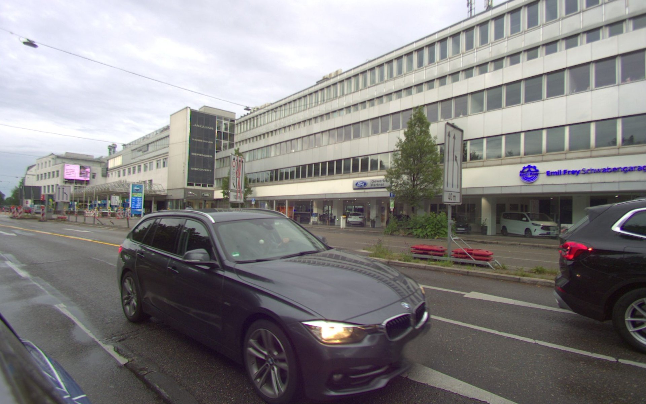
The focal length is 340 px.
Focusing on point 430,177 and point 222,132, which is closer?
point 430,177

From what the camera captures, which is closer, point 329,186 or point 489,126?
point 489,126

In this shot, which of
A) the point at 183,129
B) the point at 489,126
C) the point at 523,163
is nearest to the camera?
the point at 523,163

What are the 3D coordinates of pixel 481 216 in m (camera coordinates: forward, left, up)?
(33.25, -16.26, -1.55)

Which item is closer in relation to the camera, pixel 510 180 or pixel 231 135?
pixel 510 180

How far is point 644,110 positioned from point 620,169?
317 centimetres

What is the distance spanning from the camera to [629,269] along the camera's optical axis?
11.5 ft

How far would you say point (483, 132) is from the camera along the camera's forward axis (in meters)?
24.5

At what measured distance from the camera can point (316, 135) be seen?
40343mm

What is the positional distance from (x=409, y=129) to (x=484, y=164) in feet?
19.2

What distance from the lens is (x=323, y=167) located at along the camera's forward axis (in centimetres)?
4138

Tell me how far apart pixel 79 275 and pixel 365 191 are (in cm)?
2778

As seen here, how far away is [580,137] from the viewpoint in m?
23.1

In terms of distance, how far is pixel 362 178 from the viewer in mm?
33473

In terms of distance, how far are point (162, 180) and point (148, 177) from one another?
845 centimetres

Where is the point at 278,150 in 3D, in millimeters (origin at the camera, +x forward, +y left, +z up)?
(48624, 5673, 7008)

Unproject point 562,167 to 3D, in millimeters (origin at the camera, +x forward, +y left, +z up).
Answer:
(20691, -15071, 2009)

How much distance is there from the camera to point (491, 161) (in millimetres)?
24014

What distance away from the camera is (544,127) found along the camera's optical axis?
21686 mm

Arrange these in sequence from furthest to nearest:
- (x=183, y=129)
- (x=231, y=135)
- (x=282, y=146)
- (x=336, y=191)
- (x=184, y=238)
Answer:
(x=231, y=135), (x=183, y=129), (x=282, y=146), (x=336, y=191), (x=184, y=238)

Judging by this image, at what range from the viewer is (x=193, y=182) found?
5939 cm

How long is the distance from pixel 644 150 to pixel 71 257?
86.4 feet

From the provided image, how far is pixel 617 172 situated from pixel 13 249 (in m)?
28.5
